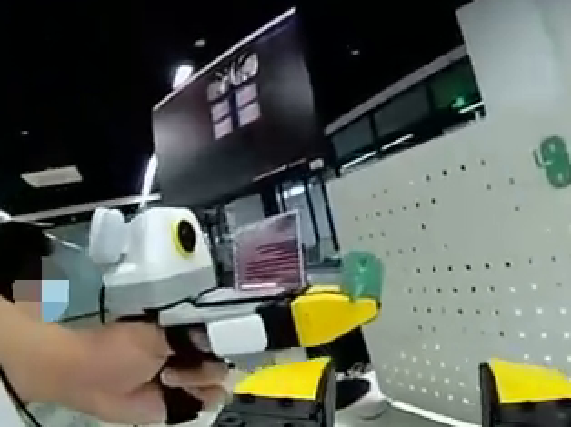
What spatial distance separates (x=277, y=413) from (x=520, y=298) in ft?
1.084

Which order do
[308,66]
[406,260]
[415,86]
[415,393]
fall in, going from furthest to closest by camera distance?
1. [415,86]
2. [308,66]
3. [415,393]
4. [406,260]

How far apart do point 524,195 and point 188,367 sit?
309 mm

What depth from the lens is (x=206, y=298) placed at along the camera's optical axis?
26.8cm

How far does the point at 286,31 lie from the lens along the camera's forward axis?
29.86 inches

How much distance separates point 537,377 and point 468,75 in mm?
3930

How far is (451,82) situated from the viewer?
3.537 m

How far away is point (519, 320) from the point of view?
32.0 centimetres

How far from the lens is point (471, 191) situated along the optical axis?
0.348m

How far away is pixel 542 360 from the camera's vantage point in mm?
300

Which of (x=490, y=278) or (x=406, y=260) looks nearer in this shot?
(x=490, y=278)

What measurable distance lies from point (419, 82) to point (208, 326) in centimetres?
427.6

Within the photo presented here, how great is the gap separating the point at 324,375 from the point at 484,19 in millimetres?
3220

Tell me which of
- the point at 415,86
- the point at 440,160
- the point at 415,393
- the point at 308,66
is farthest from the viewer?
the point at 415,86

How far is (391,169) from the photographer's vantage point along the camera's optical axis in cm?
45.1

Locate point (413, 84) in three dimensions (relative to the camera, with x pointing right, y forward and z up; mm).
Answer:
(1399, 3988, 1462)

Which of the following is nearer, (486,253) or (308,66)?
(486,253)

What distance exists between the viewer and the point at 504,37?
7.675ft

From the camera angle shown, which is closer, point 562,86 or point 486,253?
point 486,253

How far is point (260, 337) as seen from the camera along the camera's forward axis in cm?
21.1

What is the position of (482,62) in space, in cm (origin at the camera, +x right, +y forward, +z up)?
(150.0, 256.7, 120.0)

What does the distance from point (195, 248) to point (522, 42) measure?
114.54 inches

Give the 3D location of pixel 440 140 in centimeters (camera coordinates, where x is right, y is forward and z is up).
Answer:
(16.0, 37.2, 7.6)
